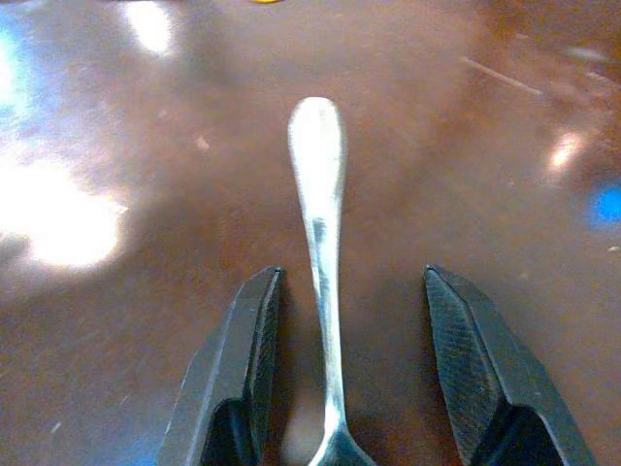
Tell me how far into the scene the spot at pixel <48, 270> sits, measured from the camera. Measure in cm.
Looks like 11 cm.
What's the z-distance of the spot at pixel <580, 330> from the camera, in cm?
Maybe 10 cm.
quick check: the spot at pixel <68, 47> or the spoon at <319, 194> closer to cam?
the spoon at <319, 194>
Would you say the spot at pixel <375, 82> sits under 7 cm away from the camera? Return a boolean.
false
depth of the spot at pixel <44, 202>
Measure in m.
Roughly 0.12 m.
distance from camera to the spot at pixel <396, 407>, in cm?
Close to 9 cm.
